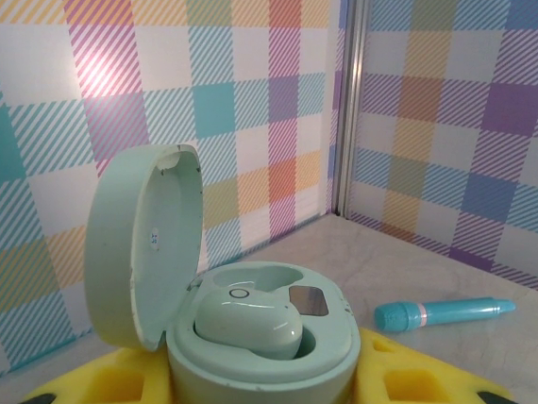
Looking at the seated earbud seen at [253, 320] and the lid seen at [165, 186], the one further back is the lid.
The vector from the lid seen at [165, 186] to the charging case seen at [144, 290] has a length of 2.6 centimetres.
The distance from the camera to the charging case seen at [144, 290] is 8.1 centimetres.
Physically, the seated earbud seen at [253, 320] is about 2.0 centimetres in length.
